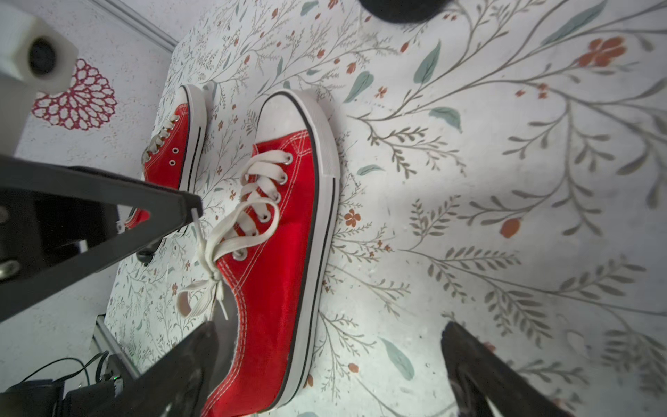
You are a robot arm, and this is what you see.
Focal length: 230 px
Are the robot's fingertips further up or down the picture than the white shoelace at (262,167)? Down.
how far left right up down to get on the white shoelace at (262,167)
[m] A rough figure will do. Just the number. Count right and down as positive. -0.06, -0.03
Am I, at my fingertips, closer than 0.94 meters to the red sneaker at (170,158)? Yes.
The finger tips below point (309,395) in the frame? No.
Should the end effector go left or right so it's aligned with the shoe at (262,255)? left
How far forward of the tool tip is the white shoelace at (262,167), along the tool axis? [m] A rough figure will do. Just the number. 0.11
